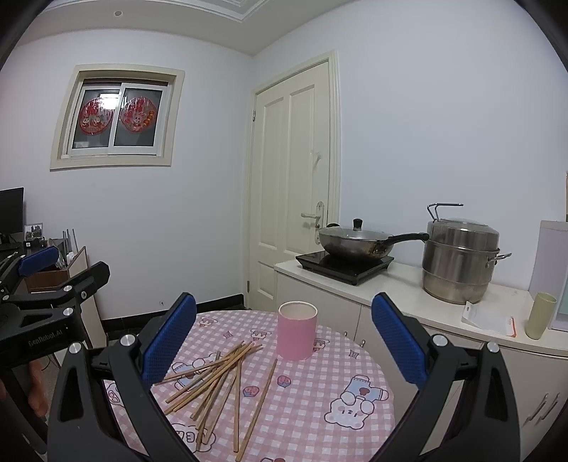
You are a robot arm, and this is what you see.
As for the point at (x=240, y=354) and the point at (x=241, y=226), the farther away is the point at (x=241, y=226).
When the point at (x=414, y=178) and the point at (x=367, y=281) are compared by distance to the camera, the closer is the point at (x=367, y=281).
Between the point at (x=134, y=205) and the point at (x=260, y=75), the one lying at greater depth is the point at (x=260, y=75).
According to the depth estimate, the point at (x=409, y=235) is 0.58 m from the camera.
